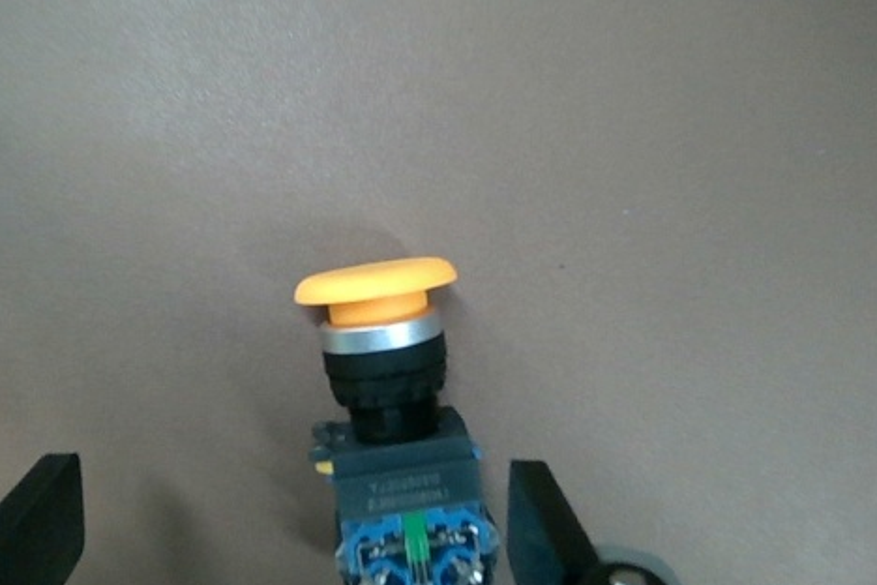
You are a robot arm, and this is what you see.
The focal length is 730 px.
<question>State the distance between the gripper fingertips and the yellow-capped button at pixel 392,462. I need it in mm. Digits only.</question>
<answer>21</answer>
